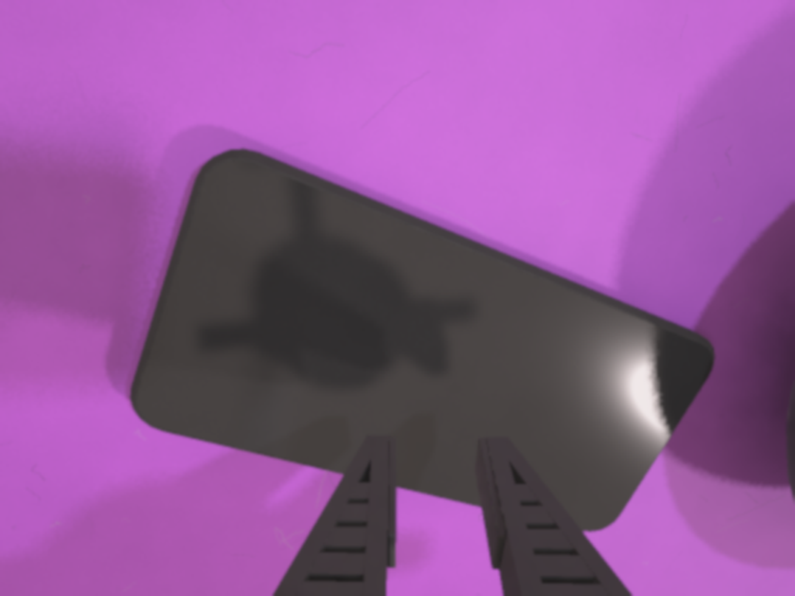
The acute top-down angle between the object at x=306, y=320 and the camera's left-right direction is 23°.
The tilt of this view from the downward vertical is 22°.
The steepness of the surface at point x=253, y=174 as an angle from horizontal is 1°.
